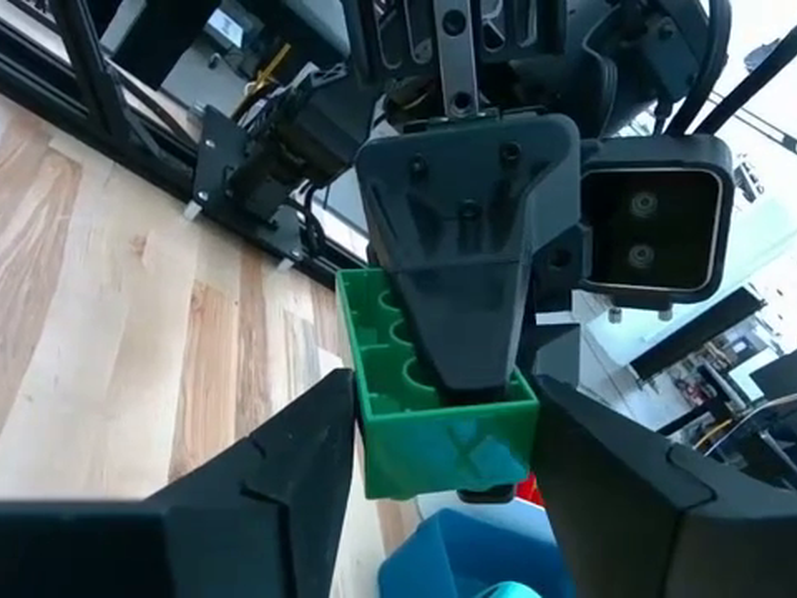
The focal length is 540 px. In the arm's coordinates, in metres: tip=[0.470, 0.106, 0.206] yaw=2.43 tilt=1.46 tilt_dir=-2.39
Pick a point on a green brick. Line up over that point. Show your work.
Green brick: pixel (440, 447)
Going straight down, the gripper lands at: (442, 392)
Gap right in the image ≈ -0.002 m
Gap up in the image ≈ -0.015 m
Image right, in the arm's axes = (cos(yaw), sin(yaw)) = (cos(2.43), sin(2.43)) = (-0.757, 0.653)
Image up, in the arm's axes = (-sin(yaw), cos(yaw)) = (-0.653, -0.757)
Move = gap right × image right + gap up × image up = -0.002 × (-0.757, 0.653) + (-0.015) × (-0.653, -0.757) = (0.011, 0.010) m
Target = tip + move = (0.470, 0.106) + (0.011, 0.010) = (0.481, 0.116) m
Length of the move = √(0.011² + 0.010²) = 0.015 m
Lined up to begin with (within 0.02 m)? 0.015 < 0.02, so yes
